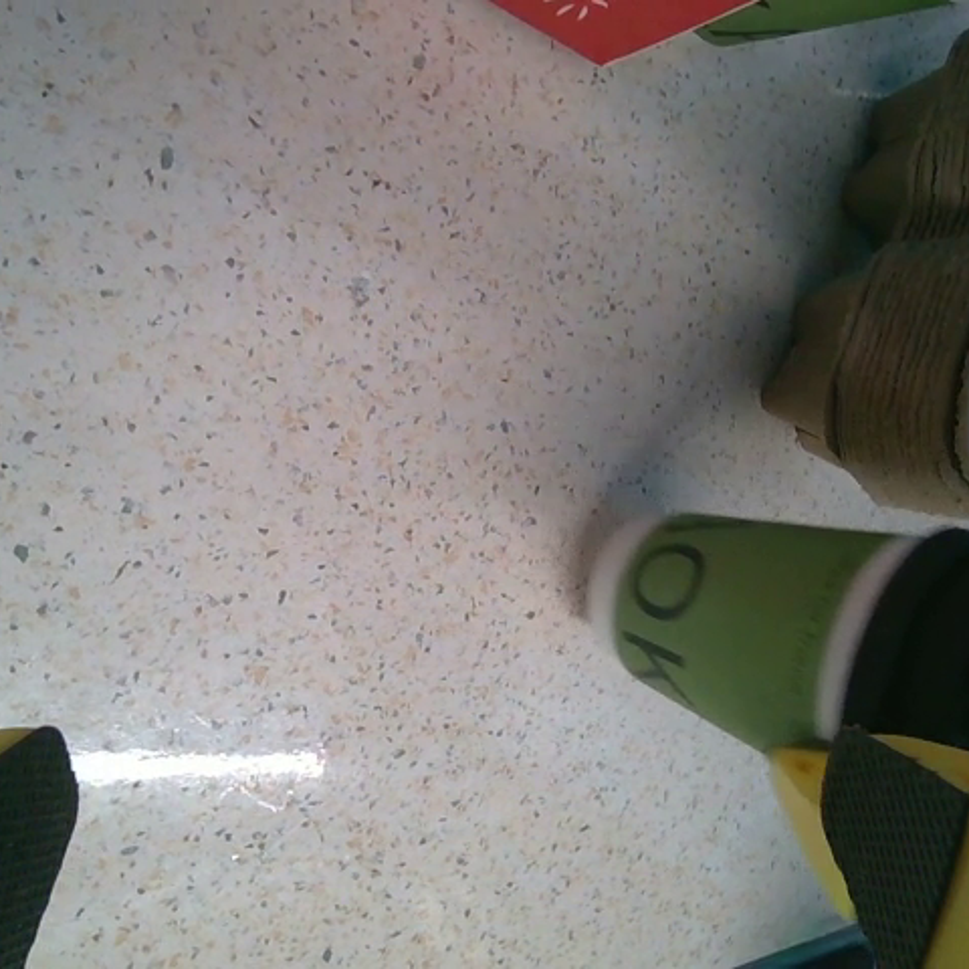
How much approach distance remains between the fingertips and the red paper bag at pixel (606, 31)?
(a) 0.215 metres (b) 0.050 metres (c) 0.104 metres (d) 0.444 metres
a

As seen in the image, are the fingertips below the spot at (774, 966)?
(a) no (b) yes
a

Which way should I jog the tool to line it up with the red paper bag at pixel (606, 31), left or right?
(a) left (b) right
b

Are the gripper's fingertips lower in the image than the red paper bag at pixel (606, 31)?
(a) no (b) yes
b

